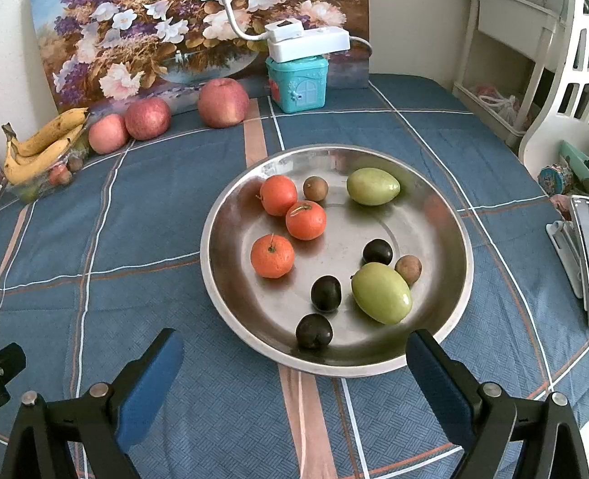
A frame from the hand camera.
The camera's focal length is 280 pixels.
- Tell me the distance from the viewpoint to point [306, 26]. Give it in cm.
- about 35.1 cm
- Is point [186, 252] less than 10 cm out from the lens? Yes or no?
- no
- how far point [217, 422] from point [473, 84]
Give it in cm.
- about 74.2 cm
